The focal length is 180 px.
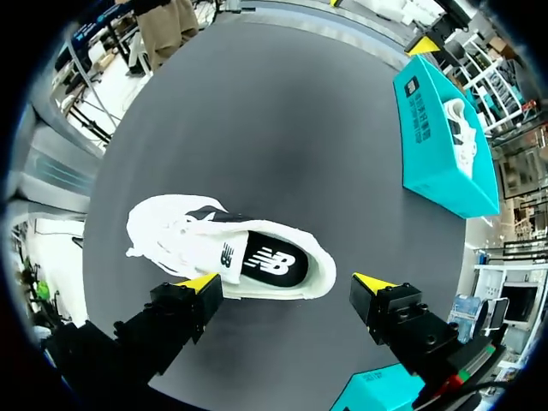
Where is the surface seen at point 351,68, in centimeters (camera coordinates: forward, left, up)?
(35.0, -17.1, 38.1)

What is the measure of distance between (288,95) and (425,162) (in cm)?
29.1

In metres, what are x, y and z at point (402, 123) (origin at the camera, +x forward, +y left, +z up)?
(0.326, -0.272, 0.206)

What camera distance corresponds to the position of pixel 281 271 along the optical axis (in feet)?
0.700

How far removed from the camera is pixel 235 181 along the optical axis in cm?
26.6

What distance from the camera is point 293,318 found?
0.820 ft

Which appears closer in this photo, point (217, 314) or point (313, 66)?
point (217, 314)

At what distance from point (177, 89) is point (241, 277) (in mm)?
401

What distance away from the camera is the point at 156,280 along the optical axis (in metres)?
0.224

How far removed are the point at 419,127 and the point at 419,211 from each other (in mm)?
179

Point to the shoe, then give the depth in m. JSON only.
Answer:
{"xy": [230, 253], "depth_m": 0.160}

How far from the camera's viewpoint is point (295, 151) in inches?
11.29

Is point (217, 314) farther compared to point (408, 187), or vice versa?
point (408, 187)

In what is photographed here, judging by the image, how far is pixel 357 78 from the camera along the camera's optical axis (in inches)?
13.57

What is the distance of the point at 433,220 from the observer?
0.316 meters

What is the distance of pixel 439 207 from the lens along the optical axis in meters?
0.325

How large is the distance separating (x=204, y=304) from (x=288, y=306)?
20.7 cm

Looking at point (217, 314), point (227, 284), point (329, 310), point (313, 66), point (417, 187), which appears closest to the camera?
point (227, 284)
